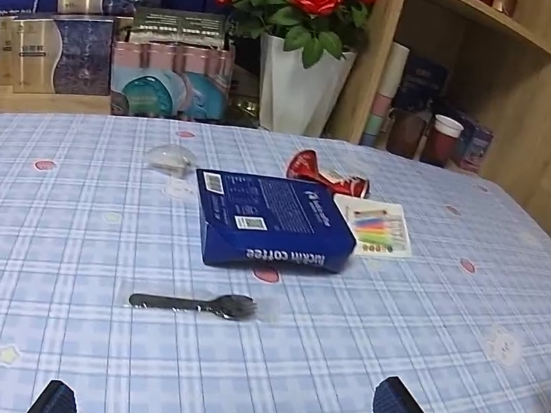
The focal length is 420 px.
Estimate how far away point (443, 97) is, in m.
0.966
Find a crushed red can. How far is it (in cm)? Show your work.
Position in the image: (304, 162)
Endpoints: (290, 160), (368, 186)
Span in pixels = √((368 - 290)² + (186 - 160)²) = 82 px
Real span ≈ 9.8 cm
Depth = focal length × real span / span in pixels = 420 × 9.8 / 82 = 50.2 cm
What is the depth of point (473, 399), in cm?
31.3
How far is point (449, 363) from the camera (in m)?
0.342
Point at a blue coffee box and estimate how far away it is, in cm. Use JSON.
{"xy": [267, 220], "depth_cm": 39.1}
